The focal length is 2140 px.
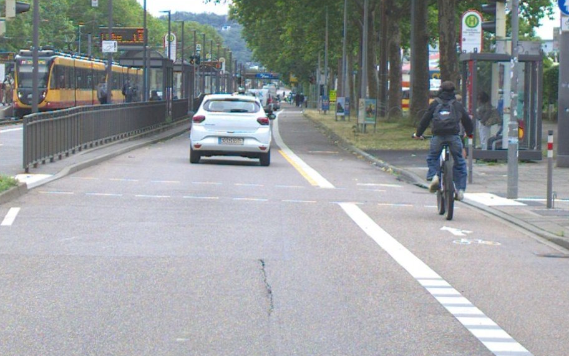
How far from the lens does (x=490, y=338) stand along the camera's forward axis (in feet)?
48.1

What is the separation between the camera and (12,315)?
15075 mm

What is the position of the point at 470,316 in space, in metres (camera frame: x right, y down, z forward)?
(1.40, 1.03, 16.15)

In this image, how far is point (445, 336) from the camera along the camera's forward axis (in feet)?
48.4

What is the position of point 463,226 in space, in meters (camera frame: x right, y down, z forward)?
(2.23, 0.60, 26.68)

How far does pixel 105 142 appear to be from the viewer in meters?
47.3

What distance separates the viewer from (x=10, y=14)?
33068 millimetres

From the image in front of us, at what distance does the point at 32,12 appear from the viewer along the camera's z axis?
33.1 metres

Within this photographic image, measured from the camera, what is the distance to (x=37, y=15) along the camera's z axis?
33129mm

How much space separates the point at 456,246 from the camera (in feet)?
76.1

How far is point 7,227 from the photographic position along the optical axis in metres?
23.9
